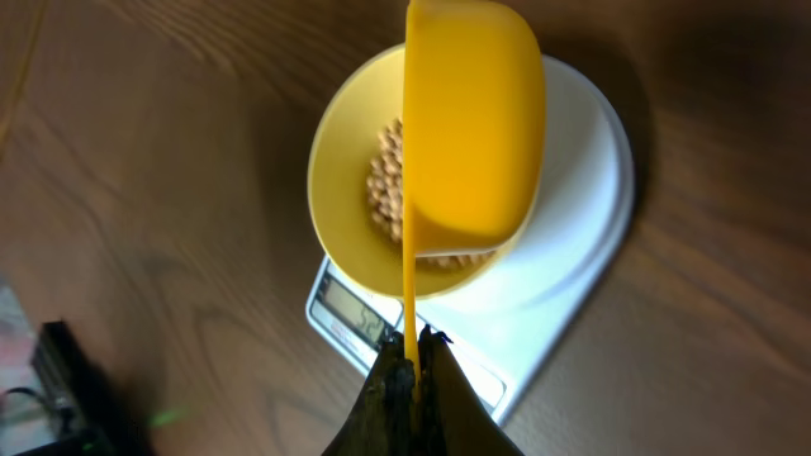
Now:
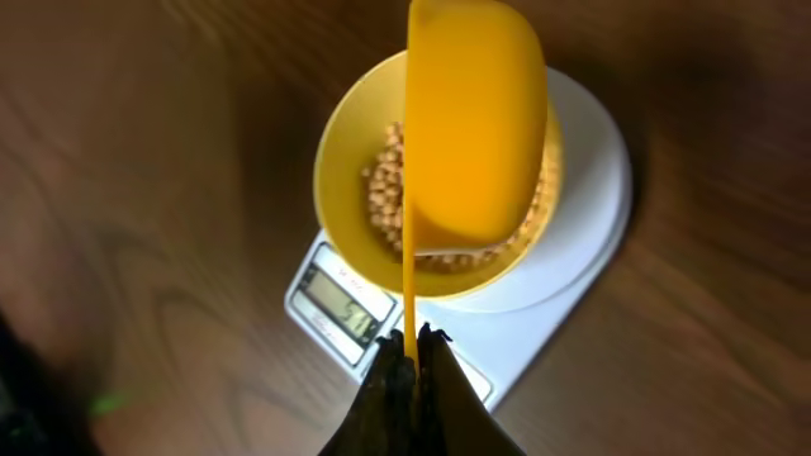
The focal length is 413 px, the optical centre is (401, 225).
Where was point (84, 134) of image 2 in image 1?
[126, 170]
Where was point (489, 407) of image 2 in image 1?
[505, 406]
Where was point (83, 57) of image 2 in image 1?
[121, 101]
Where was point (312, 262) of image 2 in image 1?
[326, 272]
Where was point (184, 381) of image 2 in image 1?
[225, 393]
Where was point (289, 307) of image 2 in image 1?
[310, 317]
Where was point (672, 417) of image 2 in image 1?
[703, 409]
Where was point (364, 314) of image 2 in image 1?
[377, 320]
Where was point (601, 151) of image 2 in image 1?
[592, 132]
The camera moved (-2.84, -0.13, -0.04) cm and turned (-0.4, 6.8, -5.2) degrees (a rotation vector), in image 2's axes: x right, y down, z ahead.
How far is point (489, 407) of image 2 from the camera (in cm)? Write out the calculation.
Match in image 1: (505, 406)
Lens distortion: small
Without the rotation = (505, 406) rotated by (0.4, -6.8, 5.2) degrees = (438, 405)
Shift in x = 438 − 489 = -51 px
Pixels from centre = 438 − 401 = 37 px
Depth = (focal length × move right − pixels from centre × move ahead) ÷ shift = (413 × (-2.84) − 37 × (-0.04)) ÷ (-51) = (-1172.92 − (-1.48)) ÷ (-51) = -1171.44 ÷ (-51) = 23.0 cm
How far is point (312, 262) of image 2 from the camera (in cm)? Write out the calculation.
Match in image 1: (326, 272)
Lens distortion: small
Without the rotation = (326, 272) rotated by (0.4, -6.8, 5.2) degrees = (270, 261)
Shift in x = 270 − 312 = -42 px
Pixels from centre = 270 − 401 = -131 px
Depth = (focal length × move right − pixels from centre × move ahead) ÷ shift = (413 × (-2.84) − (-131) × (-0.04)) ÷ (-42) = (-1172.92 − 5.24) ÷ (-42) = -1178.16 ÷ (-42) = 28.1 cm
